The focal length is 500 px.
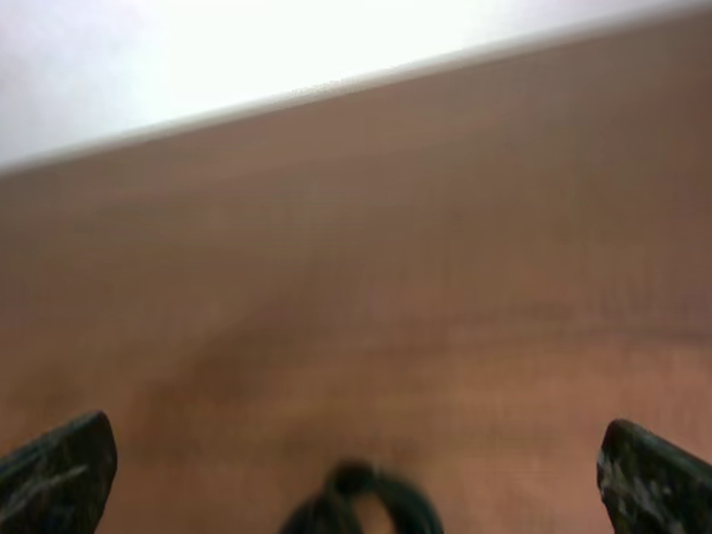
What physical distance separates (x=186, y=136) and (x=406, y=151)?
331 mm

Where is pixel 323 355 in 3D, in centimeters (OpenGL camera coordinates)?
(-2.4, -6.7, -37.3)

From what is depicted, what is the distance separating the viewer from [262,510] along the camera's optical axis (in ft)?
1.01

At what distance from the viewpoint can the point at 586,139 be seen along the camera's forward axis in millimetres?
447

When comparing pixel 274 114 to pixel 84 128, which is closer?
pixel 274 114

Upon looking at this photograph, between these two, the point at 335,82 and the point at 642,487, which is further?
the point at 335,82

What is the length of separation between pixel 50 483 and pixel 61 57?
0.72m

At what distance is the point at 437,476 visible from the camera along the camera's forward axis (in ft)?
0.96

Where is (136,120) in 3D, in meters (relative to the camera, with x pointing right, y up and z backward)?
(-0.310, 0.207, -0.698)

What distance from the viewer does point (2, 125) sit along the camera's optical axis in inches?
28.32

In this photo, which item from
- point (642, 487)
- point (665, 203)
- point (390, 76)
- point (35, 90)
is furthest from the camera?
point (35, 90)

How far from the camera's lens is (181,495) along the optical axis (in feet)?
1.09

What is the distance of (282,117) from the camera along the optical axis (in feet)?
2.06

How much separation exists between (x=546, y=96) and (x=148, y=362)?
460 mm

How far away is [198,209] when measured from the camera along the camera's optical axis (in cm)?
54.7

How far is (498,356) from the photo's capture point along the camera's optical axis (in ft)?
1.09

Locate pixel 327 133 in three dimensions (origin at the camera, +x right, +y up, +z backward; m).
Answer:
(-0.032, 0.155, -0.574)

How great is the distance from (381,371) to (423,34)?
42.8 cm

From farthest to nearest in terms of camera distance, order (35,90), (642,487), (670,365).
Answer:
(35,90) > (670,365) > (642,487)

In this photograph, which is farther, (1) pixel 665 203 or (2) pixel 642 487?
(1) pixel 665 203

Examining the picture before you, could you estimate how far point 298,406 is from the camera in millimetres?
350

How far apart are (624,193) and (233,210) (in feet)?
1.22

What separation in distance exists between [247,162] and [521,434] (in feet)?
1.41
